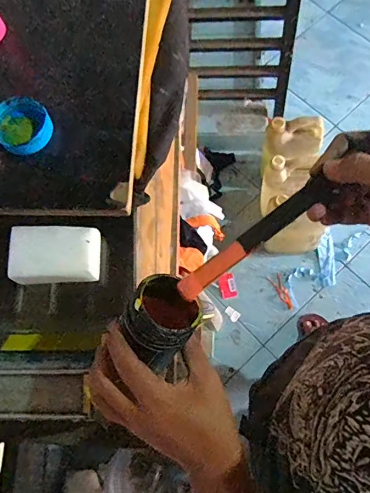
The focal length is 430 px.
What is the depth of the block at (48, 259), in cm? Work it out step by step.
Edge pixels: (8, 255), (100, 255)
Real size ≈ 9.9 cm
Apparent size = 100 - 8 = 92 px
Depth = focal length × real size / apparent size = 430 × 9.9 / 92 = 46.3 cm
